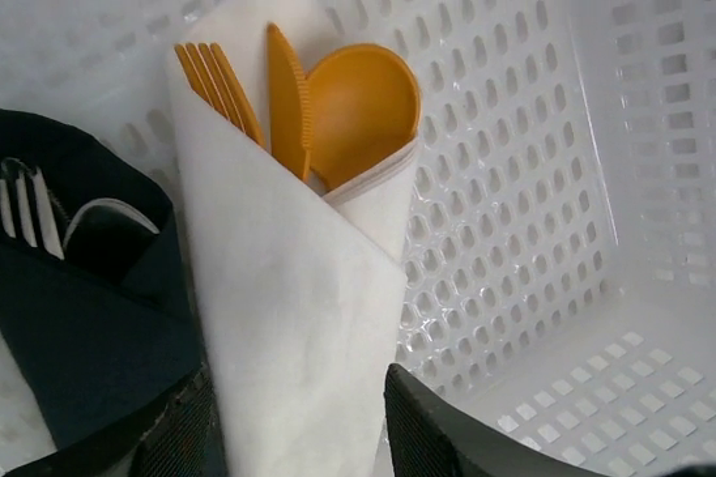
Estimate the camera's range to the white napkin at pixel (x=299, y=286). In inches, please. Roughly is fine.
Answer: approximately 7 in
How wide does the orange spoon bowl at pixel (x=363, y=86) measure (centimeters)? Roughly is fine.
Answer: approximately 4 cm
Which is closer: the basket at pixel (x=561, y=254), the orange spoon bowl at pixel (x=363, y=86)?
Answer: the orange spoon bowl
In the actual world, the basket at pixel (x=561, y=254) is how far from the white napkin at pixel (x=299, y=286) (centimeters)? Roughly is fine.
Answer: approximately 13 cm
